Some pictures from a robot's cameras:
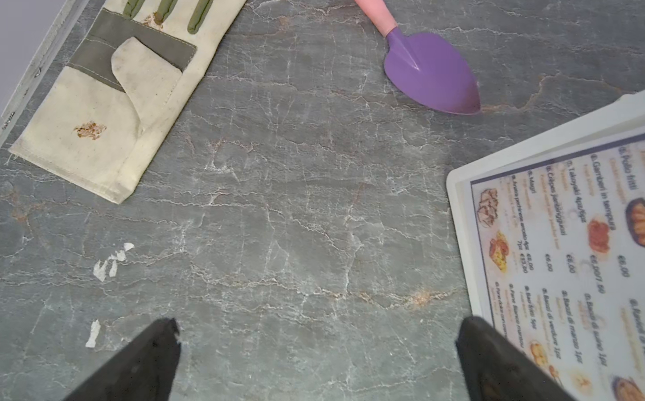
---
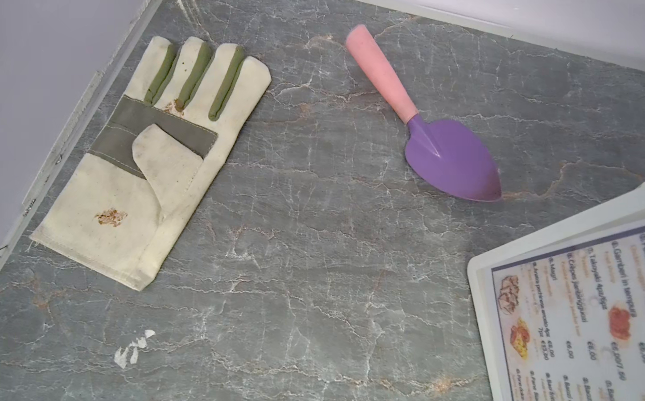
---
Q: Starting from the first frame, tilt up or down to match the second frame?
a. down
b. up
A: b.
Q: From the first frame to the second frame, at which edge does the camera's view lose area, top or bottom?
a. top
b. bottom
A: b.
